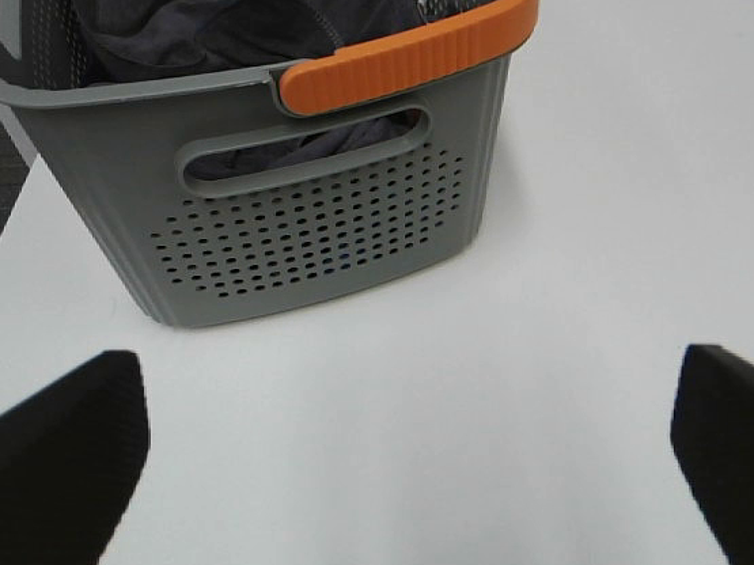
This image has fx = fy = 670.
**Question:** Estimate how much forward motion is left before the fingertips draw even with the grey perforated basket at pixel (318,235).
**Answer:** approx. 24.0 cm

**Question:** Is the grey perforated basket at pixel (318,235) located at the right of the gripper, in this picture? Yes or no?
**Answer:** no

